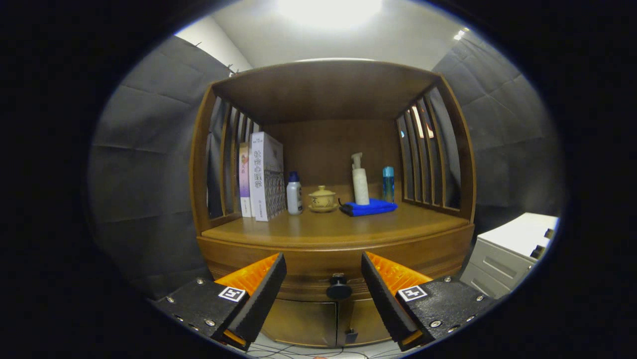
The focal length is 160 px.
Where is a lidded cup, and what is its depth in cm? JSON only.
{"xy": [322, 198], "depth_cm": 45.0}
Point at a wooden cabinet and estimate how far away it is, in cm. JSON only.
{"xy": [328, 259], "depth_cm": 22.2}
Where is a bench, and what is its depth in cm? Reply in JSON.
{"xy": [333, 226], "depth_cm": 32.1}
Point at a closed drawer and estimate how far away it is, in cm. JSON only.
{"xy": [308, 272], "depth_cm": 22.2}
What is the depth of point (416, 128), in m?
0.397
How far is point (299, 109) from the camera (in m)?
0.464
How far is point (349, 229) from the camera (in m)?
0.294
